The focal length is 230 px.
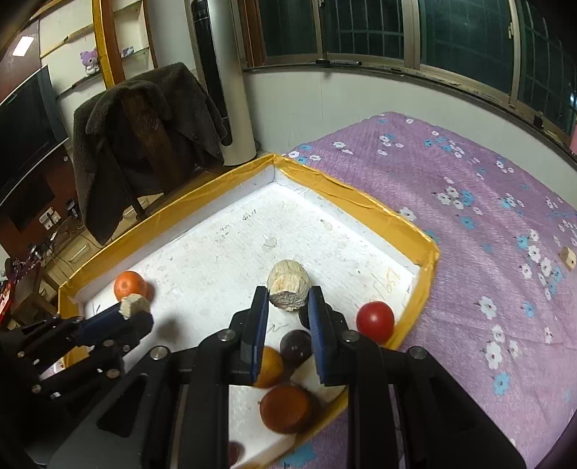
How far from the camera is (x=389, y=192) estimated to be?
264 millimetres

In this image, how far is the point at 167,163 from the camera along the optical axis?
0.75 meters

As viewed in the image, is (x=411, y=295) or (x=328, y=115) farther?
(x=328, y=115)

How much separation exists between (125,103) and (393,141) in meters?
0.82

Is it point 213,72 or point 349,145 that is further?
point 213,72

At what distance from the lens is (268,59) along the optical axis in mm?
1405

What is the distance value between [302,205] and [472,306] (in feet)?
0.68

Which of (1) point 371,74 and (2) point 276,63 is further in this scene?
(2) point 276,63

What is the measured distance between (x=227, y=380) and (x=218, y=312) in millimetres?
113

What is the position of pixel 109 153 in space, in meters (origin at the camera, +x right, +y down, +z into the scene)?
(-0.594, -0.271, 0.537)

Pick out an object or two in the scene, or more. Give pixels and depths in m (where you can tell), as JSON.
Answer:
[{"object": "red round fruit", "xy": [375, 319], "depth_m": 0.134}, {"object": "rounded beige chunk", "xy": [288, 290], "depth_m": 0.117}, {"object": "purple flowered sheet", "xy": [472, 200], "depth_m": 0.245}, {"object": "small wooden cube", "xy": [568, 257]}, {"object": "dark plum-like fruit", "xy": [295, 343], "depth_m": 0.130}]

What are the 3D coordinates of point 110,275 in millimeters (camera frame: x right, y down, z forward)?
(-189, 43, 181)

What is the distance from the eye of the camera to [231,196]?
250mm

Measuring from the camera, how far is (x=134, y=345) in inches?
4.37

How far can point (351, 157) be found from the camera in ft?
1.04

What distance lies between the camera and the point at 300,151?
33.0 cm

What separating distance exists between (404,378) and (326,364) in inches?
1.14

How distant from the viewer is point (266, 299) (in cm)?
10.6
